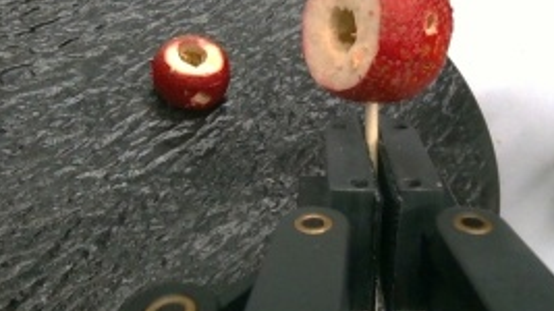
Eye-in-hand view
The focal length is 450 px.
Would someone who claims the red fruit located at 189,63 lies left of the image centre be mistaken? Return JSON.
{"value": "no"}
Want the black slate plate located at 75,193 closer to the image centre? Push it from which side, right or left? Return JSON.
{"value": "left"}
